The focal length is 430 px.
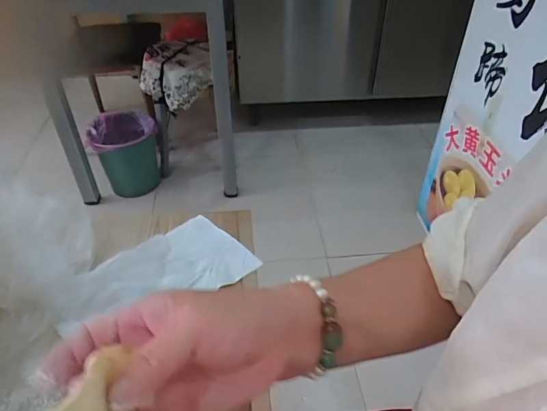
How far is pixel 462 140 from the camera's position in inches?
47.82

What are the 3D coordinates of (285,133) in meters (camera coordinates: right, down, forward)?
(0.059, -0.351, 2.091)

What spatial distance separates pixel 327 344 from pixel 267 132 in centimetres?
182.5

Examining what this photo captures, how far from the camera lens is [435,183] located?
1397mm

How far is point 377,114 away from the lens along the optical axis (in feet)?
7.26

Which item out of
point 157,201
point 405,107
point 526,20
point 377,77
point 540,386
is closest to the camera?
point 540,386

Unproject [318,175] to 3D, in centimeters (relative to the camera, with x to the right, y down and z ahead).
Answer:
(19.2, -12.6, 179.5)

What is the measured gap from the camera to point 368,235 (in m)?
1.92

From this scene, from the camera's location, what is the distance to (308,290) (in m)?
0.28

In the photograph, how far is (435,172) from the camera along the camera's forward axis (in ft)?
4.54

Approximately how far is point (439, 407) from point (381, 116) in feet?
6.95

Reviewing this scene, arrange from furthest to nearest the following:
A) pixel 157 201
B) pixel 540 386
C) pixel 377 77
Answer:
pixel 377 77, pixel 157 201, pixel 540 386

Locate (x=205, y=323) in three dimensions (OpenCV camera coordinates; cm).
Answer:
(-3.7, 6.4, 23.0)

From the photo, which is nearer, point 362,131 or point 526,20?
point 526,20

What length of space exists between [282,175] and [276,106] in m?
0.45

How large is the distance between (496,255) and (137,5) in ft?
4.03

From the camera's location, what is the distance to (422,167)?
1889 millimetres

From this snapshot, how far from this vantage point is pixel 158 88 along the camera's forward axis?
1.49m

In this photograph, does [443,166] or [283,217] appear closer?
[443,166]

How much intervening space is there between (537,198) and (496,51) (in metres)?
0.98

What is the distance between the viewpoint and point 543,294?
0.668 feet

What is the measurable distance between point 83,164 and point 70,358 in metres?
1.41

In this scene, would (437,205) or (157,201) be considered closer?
(437,205)
